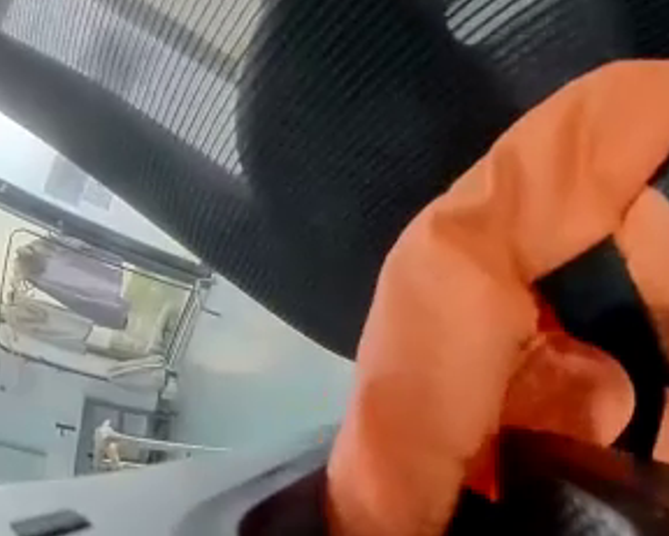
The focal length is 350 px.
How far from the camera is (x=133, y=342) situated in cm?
308.0

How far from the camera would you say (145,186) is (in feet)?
0.706

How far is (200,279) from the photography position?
3068 mm

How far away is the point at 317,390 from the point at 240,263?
1360mm

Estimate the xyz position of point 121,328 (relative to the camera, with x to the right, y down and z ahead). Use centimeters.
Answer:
(-148.5, 41.6, 241.0)

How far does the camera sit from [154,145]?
0.659 feet

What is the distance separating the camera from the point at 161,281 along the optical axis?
2963 millimetres

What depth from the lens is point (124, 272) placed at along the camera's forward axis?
8.761 feet

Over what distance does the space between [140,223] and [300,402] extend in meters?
2.078

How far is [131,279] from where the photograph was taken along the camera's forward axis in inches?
111.96

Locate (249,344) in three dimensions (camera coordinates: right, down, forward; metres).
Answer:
(-0.511, 0.452, 2.147)

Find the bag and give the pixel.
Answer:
[456,358]

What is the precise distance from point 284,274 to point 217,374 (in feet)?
7.966

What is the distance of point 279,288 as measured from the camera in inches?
9.20
